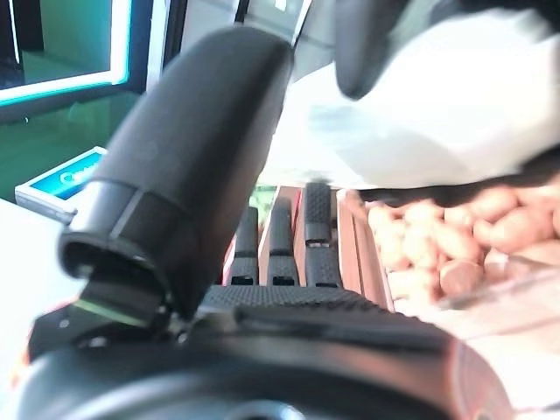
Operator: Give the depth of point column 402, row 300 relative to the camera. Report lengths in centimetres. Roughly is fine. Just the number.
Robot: 51
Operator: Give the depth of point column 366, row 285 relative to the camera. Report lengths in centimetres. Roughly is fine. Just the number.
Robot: 52
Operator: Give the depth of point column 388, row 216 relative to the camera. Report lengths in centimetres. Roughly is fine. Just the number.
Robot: 65
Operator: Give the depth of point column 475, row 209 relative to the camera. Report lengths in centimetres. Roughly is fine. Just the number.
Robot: 45
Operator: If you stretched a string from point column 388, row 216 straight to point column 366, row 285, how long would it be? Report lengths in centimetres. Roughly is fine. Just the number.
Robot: 21
